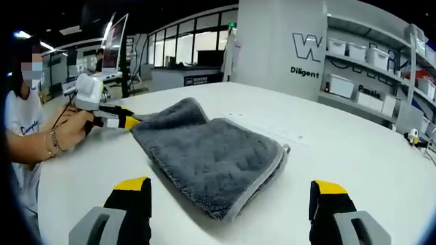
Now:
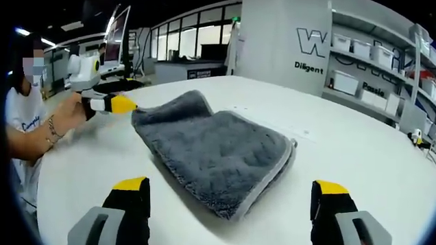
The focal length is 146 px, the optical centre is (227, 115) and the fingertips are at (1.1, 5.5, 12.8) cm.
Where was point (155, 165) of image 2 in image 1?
[153, 170]
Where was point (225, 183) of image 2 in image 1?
[218, 186]
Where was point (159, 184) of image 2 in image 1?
[157, 188]
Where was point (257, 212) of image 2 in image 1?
[248, 214]
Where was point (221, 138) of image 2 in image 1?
[215, 145]
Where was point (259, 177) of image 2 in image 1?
[250, 181]
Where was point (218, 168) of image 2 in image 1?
[212, 172]
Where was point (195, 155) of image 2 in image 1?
[191, 160]
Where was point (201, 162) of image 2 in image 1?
[196, 167]
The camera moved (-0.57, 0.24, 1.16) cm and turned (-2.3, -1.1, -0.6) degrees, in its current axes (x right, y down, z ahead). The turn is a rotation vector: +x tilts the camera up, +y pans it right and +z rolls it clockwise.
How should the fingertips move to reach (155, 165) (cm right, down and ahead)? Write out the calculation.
Match in image 1: (153, 170)
Lens distortion: too large to triangulate
Estimated depth ≈ 19.9 cm
Right of the camera ≈ -11.2 cm
Down from the camera ≈ 7.8 cm
From the fingertips = (right, down, depth) - fingertips = (-11.2, 7.8, 19.9) - (1.1, 5.5, 12.8) = (-12.3, 2.3, 7.1) cm
Between the fingers? no
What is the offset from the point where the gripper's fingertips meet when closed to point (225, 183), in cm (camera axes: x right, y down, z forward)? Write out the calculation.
Match in image 1: (218, 186)
Lens distortion: small
With the camera's turn undone = (218, 186) rotated by (2.3, 1.1, 0.6) degrees = (220, 179)
Shift in x = 220 - 225 = -5 px, too small to triangulate
Estimated depth ≈ 13.4 cm
Right of the camera ≈ -0.2 cm
Down from the camera ≈ 6.7 cm
From the fingertips = (right, down, depth) - fingertips = (-0.2, 6.7, 13.4) - (1.1, 5.5, 12.8) = (-1.3, 1.2, 0.6) cm
Between the fingers? maybe
